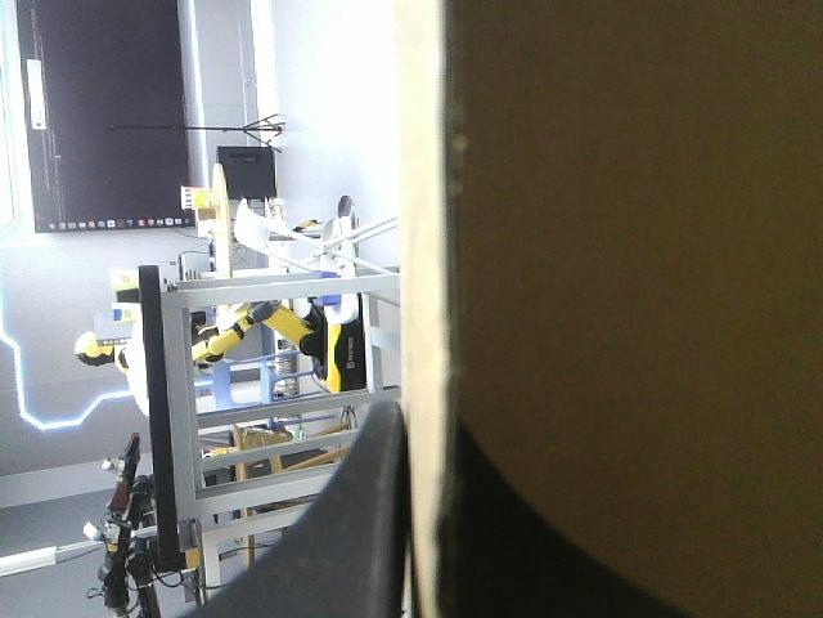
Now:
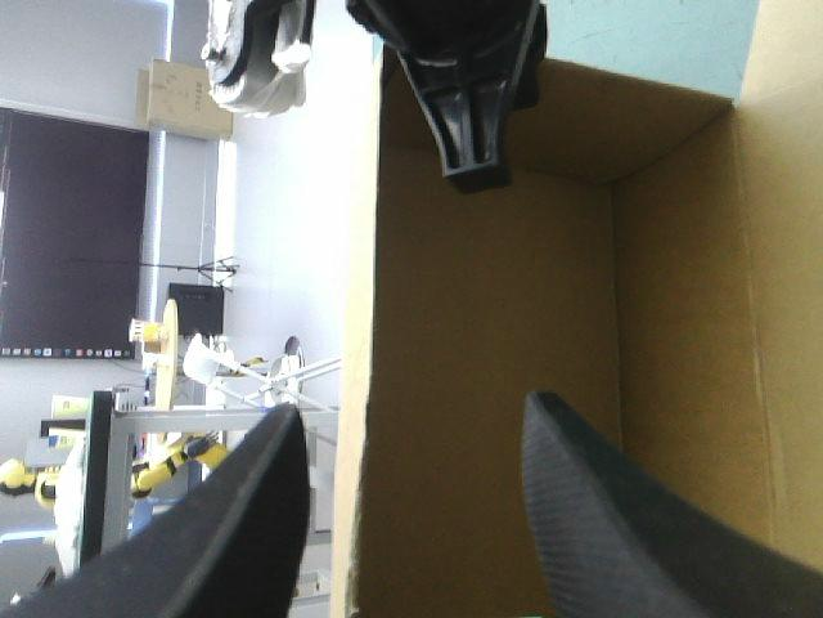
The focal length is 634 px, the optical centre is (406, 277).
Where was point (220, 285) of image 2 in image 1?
[268, 145]
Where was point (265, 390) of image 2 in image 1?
[319, 255]
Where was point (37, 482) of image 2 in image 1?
[116, 351]
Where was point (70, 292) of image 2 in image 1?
[121, 162]
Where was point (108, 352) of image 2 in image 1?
[169, 220]
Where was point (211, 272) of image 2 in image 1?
[257, 132]
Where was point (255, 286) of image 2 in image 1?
[303, 144]
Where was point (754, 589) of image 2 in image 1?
on the gripper
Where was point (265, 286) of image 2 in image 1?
[313, 144]
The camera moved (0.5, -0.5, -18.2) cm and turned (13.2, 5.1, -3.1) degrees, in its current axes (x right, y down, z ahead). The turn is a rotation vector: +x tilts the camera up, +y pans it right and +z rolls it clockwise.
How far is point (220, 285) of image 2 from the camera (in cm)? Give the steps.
Same point in image 1: (268, 145)
Lens distortion: small
With the camera's turn undone = (268, 145) rotated by (-13.2, -5.1, 3.1) degrees = (215, 283)
Parallax in x = 215 - 220 = -5 px, too small to triangulate
Depth ~ 517.2 cm
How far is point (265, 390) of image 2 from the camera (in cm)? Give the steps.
Same point in image 1: (319, 255)
Lens distortion: small
With the camera's turn undone = (319, 255) rotated by (-13.2, -5.1, 3.1) degrees = (256, 397)
Parallax in x = 256 - 265 = -9 px, too small to triangulate
Depth ~ 247.9 cm
